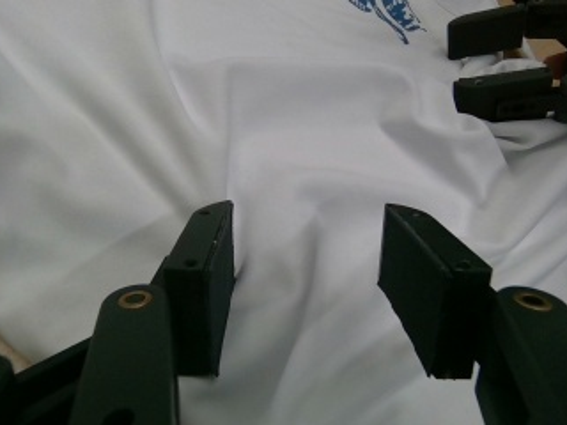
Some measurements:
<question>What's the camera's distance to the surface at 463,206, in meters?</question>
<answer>Close to 0.173 m.</answer>
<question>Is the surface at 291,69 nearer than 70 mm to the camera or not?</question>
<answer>No.</answer>
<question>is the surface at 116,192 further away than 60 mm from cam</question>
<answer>Yes.</answer>
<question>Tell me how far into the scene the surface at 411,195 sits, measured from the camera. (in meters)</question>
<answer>Depth: 0.164 m.</answer>
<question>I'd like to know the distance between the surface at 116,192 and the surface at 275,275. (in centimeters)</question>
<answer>My estimate is 5.0 cm.</answer>
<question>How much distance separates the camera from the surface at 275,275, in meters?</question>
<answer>Estimated at 0.109 m.</answer>
